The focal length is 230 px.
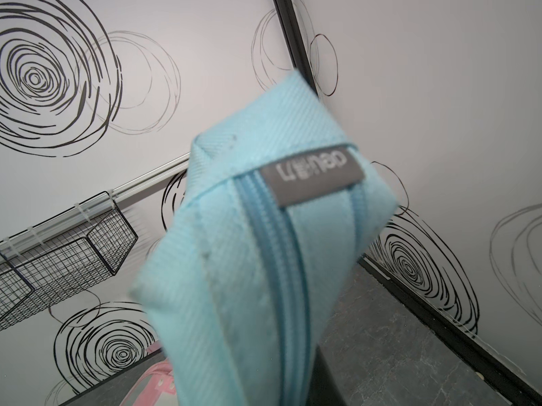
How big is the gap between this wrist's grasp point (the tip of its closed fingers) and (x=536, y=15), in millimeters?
293

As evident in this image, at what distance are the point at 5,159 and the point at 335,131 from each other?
0.730 m

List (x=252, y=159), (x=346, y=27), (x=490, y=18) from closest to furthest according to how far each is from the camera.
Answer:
(x=252, y=159)
(x=490, y=18)
(x=346, y=27)

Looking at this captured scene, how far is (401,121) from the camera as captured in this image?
354 millimetres

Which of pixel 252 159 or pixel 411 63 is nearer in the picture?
pixel 252 159

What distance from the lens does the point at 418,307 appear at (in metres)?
0.506

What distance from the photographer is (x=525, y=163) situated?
0.744 feet

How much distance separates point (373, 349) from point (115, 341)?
0.703 meters

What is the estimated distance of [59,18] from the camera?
447mm

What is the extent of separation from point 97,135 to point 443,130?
65.8 cm

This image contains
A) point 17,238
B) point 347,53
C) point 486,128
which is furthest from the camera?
point 17,238

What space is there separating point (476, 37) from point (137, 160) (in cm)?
61.5

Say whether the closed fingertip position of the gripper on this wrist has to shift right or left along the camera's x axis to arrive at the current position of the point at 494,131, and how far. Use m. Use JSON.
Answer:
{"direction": "right", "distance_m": 0.237}

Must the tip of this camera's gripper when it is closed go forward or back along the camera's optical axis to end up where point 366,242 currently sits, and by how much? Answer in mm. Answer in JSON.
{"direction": "back", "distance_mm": 24}

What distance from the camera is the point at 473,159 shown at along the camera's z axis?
0.897 ft

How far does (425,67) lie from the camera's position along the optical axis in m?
0.280

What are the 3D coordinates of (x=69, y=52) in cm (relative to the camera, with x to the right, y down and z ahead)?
(-41.5, -29.1, 46.4)

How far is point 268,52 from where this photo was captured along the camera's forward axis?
0.544 m

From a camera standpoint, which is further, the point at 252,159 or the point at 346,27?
the point at 346,27

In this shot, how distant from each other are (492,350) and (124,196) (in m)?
0.769

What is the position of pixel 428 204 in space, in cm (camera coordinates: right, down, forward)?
(26.1, 0.3, 37.8)

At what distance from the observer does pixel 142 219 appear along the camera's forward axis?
1.955 feet

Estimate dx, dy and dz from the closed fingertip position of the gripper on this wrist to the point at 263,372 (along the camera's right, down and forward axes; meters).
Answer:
(-0.001, -0.009, -0.036)

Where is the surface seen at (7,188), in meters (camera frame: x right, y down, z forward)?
(-0.588, -0.031, 0.503)

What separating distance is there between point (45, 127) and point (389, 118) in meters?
0.693

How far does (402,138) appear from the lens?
36.6cm

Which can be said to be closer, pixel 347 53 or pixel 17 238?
pixel 347 53
